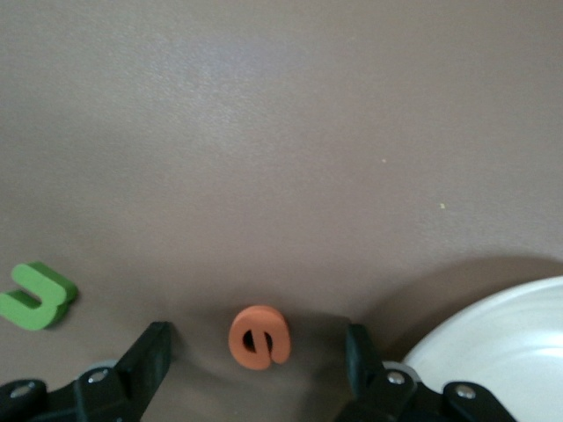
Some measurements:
The camera is separated from the spot at pixel (55,189) by 15 centimetres.
The estimated depth of the spot at pixel (477,294) from the camera is 15 centimetres.
The camera sees the spot at pixel (376,115) at a depth of 15 centimetres.
From where the picture was taken, the spot at pixel (520,35) is about 15 centimetres away.
